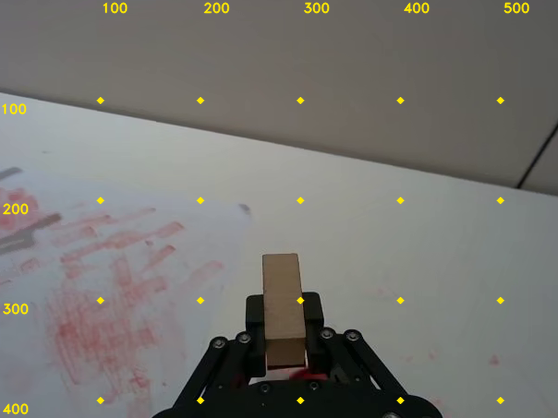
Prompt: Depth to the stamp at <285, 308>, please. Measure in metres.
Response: 0.159 metres

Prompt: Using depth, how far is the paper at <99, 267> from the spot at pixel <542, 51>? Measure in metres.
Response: 0.398 metres

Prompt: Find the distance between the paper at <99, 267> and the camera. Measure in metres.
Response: 0.282 metres

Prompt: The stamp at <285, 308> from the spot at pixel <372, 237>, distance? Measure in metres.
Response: 0.180 metres

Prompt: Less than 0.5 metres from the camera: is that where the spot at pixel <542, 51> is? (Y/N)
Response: Y

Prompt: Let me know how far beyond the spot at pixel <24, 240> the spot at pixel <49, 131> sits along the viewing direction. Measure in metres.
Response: 0.108 metres

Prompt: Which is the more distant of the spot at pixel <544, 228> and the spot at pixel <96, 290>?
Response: The spot at pixel <544, 228>

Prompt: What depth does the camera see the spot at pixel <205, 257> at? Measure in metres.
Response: 0.295 metres

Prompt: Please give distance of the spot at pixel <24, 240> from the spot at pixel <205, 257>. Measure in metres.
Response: 0.153 metres

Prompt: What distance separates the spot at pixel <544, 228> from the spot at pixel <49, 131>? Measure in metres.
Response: 0.519 metres

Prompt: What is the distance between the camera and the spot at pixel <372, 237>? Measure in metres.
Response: 0.319 metres

